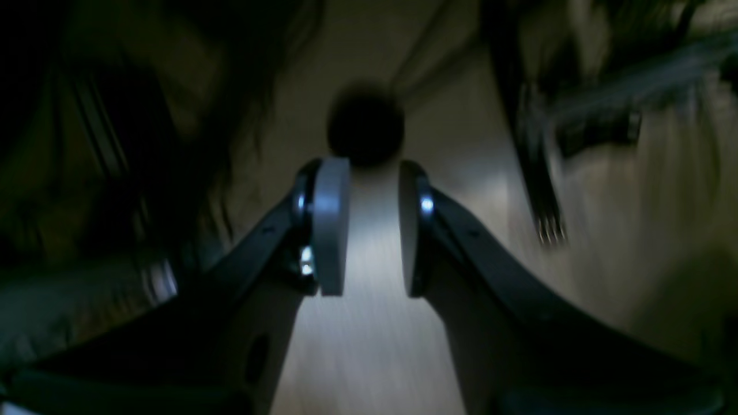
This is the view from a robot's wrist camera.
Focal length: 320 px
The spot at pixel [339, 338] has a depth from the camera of 282 mm.
